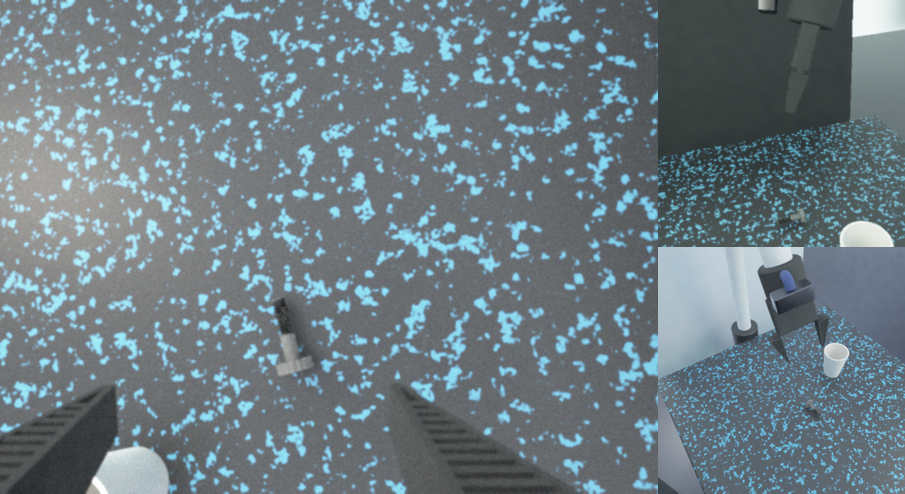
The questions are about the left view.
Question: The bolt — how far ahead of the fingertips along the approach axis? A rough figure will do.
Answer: About 8 inches.

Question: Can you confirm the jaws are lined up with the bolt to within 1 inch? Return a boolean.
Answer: false

